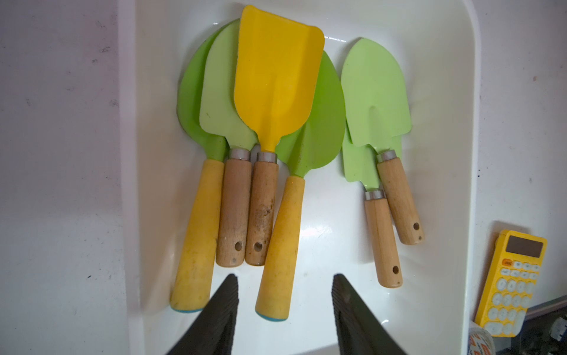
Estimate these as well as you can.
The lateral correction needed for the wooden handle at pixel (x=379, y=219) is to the right.
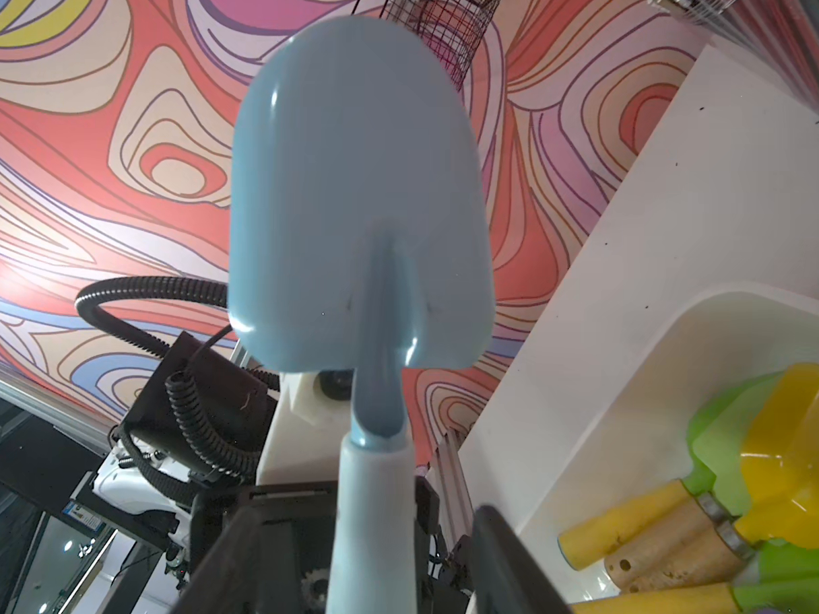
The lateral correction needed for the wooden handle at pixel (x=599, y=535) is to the right.
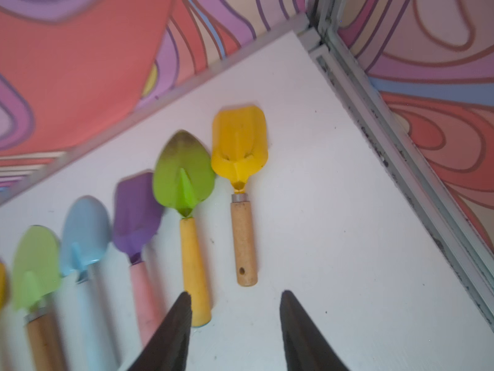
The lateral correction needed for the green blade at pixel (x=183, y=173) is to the left.
